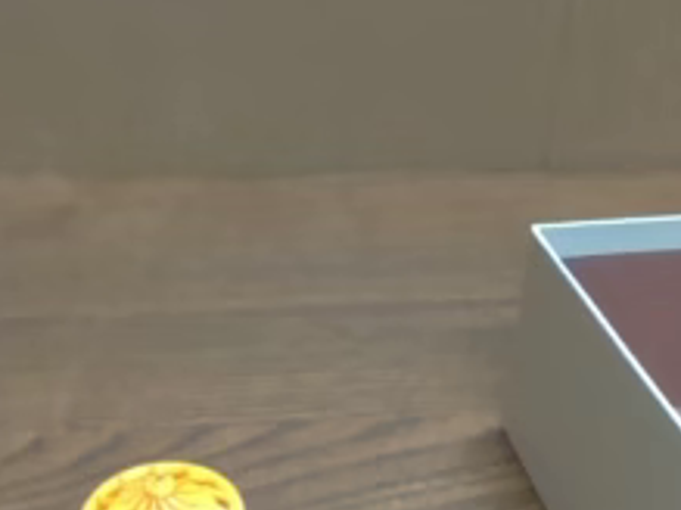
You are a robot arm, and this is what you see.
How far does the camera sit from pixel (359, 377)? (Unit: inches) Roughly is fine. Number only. 17
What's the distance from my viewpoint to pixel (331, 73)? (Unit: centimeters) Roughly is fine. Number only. 60
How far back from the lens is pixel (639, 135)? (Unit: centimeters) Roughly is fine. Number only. 64
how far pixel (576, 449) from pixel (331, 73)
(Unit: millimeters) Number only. 327
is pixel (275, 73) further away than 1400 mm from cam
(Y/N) N
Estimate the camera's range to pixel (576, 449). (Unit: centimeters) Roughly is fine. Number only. 33
